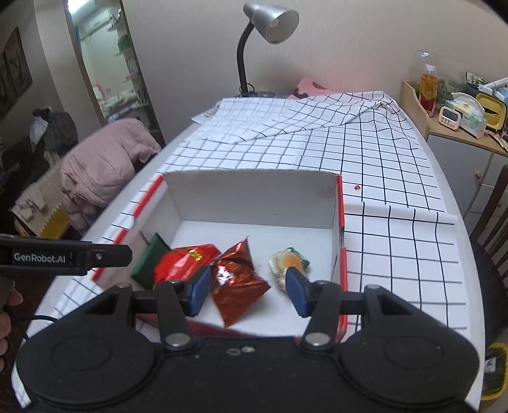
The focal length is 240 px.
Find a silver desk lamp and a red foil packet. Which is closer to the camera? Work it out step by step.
Silver desk lamp: at (276, 23), depth ~ 50.7 cm
Red foil packet: at (237, 287), depth ~ 26.4 cm
Depths: 26.4 < 50.7
Answer: red foil packet
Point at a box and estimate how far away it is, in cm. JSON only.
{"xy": [281, 208], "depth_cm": 36.1}
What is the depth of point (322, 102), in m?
0.701
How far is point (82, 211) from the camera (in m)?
0.995
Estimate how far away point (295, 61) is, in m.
0.806
